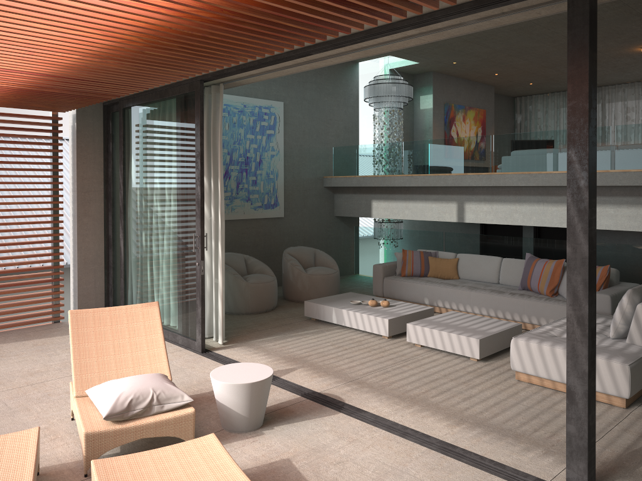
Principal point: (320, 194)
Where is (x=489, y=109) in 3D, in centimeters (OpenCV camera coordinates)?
(423, -212, 1387)

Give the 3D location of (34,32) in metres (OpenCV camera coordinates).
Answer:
(-1.82, -1.03, 3.51)

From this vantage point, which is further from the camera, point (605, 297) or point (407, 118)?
point (407, 118)

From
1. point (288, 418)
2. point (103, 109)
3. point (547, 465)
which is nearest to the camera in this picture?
point (547, 465)

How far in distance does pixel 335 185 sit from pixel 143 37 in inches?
273

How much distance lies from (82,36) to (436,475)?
3.58 meters

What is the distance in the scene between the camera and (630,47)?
400 inches

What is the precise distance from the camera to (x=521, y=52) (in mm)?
10458

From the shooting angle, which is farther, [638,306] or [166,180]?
[166,180]

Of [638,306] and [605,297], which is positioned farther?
[605,297]

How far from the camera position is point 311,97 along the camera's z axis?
10.4 metres

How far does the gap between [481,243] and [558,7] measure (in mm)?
5898

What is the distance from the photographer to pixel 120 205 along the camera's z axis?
7.30m

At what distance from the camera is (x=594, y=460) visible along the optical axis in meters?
3.24

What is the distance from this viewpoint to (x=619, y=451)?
12.1 ft

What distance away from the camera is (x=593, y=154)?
3.20 metres

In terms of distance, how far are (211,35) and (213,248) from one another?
10.5ft

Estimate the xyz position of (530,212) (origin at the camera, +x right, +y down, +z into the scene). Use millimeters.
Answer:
(3005, 267, 7938)

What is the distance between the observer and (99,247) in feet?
25.1

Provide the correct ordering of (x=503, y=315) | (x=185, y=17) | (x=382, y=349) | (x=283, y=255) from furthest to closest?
(x=283, y=255), (x=503, y=315), (x=382, y=349), (x=185, y=17)

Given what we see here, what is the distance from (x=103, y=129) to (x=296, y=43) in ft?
15.7

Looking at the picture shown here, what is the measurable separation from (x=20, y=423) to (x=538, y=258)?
599cm

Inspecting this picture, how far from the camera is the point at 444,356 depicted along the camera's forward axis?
5.76 m
